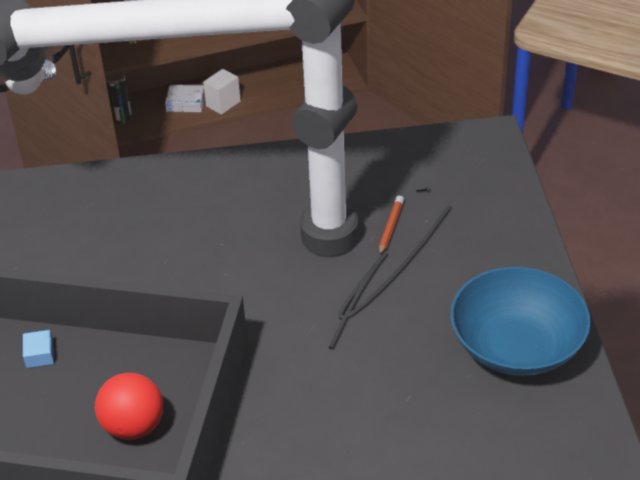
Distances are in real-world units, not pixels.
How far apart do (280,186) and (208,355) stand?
30.1 cm

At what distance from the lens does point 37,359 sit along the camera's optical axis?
58.33 inches

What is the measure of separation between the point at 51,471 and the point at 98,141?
1518 millimetres

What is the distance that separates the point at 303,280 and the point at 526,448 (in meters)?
0.352

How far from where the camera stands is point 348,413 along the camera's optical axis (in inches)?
56.30

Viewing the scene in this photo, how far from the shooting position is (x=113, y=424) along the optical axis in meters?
1.371

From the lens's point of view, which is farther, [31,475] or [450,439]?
[450,439]

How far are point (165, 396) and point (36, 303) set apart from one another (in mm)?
198

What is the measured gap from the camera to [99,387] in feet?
4.807

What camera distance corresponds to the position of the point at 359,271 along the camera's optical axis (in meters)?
1.587

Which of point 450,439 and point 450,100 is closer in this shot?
point 450,439

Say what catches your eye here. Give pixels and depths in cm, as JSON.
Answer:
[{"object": "pencil", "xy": [391, 224], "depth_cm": 163.0}, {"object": "block", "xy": [38, 348], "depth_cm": 148.1}]

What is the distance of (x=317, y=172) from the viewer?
1.532 meters

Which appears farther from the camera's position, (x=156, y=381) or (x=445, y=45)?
(x=445, y=45)

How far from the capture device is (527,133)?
320.6 cm

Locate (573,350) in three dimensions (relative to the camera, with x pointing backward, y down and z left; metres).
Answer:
(-1.445, 0.123, -0.281)

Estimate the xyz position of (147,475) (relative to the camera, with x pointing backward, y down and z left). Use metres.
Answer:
(-1.288, 0.233, 0.171)

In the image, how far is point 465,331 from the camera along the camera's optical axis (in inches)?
58.46
